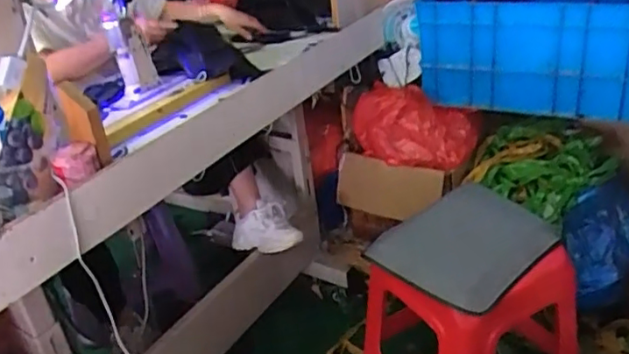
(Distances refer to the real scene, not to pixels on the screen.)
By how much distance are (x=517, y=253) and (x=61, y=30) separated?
150.5 centimetres

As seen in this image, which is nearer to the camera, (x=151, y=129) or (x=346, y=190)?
(x=151, y=129)

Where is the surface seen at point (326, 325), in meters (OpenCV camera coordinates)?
(0.036, 0.460, 1.824)

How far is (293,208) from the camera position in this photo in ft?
6.098

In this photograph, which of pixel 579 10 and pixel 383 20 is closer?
pixel 579 10

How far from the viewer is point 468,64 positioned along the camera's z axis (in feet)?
4.460

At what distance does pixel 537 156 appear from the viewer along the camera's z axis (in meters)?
1.535

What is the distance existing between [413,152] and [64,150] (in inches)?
37.26

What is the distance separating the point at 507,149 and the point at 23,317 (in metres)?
1.211

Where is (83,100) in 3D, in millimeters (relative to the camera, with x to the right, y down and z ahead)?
(-387, -129, 967)

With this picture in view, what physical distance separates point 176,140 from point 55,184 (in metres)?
0.205

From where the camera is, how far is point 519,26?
122.6 cm

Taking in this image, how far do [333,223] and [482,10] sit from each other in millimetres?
933

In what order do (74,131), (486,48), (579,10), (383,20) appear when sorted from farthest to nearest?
(383,20), (486,48), (579,10), (74,131)

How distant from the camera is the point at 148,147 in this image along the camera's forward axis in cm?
99.4

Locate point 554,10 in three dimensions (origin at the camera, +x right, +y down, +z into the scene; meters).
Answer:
(0.484, -0.334, 1.175)

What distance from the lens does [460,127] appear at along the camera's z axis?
1570 mm

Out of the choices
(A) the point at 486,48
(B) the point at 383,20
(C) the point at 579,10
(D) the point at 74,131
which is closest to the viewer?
(D) the point at 74,131

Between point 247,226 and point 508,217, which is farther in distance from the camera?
point 247,226

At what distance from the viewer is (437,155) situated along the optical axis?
61.37 inches

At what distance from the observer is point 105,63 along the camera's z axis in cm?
160.0

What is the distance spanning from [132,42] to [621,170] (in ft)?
4.093

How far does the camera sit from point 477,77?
4.508 feet
